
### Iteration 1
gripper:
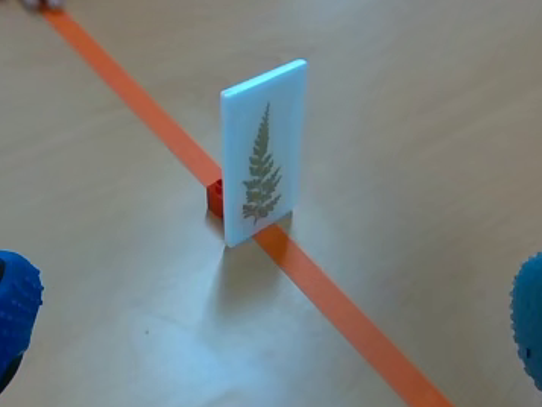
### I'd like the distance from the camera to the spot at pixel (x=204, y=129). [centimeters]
About 43.4 centimeters.


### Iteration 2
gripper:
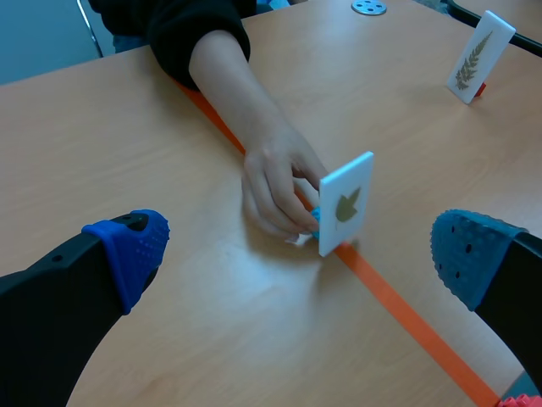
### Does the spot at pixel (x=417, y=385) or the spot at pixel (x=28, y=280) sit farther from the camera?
The spot at pixel (x=417, y=385).


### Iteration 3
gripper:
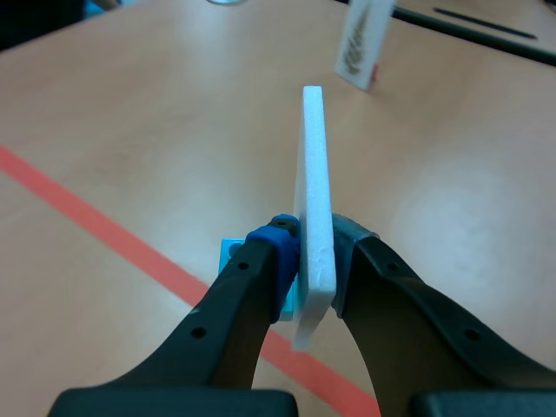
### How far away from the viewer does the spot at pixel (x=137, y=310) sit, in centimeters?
About 25.0 centimeters.


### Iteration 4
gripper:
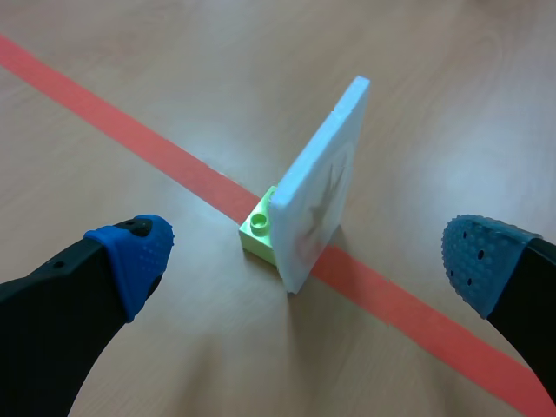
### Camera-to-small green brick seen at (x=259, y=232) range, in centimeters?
About 15.4 centimeters.

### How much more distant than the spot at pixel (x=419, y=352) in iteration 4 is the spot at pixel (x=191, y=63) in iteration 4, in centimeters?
About 8.2 centimeters.

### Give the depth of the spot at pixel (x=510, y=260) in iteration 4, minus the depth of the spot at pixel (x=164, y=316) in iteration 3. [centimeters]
-16.5 centimeters.


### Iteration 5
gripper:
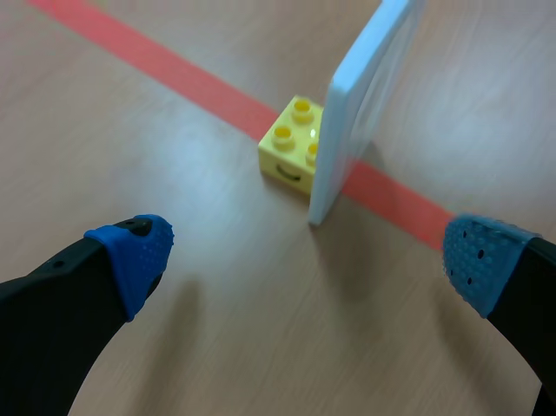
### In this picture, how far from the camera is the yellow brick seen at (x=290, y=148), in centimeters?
About 13.6 centimeters.

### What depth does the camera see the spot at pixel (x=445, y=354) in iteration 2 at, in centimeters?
About 28.3 centimeters.

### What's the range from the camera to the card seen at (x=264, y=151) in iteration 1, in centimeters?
About 33.3 centimeters.

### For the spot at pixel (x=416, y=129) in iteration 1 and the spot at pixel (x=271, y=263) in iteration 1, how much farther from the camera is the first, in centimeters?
About 8.8 centimeters.

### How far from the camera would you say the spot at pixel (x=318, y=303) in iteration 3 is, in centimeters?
About 9.9 centimeters.

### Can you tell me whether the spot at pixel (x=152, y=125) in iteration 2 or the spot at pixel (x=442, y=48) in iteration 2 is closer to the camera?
The spot at pixel (x=152, y=125) in iteration 2.

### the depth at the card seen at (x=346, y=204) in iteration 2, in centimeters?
About 28.8 centimeters.

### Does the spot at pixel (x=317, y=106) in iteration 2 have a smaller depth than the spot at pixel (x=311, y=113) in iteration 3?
No.

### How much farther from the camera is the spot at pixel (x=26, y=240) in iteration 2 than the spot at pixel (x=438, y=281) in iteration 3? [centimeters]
6.1 centimeters.

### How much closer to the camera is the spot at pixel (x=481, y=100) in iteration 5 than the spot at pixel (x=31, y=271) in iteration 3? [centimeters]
9.2 centimeters.

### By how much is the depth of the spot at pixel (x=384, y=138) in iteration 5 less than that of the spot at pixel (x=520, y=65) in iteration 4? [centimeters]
8.4 centimeters.

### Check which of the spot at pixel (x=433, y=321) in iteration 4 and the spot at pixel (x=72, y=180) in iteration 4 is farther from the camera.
The spot at pixel (x=72, y=180) in iteration 4.

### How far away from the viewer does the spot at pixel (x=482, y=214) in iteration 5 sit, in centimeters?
About 14.9 centimeters.

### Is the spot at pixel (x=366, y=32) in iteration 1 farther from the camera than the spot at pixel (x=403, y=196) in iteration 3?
Yes.

